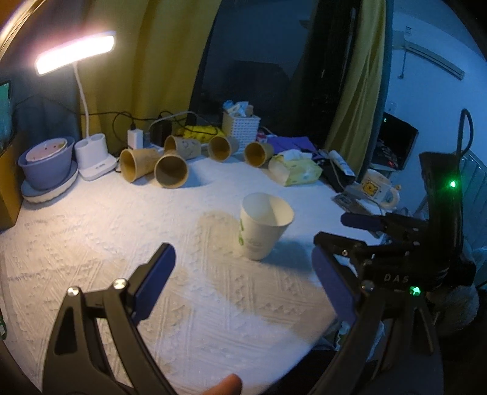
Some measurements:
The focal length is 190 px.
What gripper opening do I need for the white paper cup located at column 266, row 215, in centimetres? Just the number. 6
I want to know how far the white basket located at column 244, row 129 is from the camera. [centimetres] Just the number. 56
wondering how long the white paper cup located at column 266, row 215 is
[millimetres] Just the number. 97
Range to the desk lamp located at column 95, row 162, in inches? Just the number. 14
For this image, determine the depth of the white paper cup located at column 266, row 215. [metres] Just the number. 0.28
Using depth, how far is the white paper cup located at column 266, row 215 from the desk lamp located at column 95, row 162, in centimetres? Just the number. 43
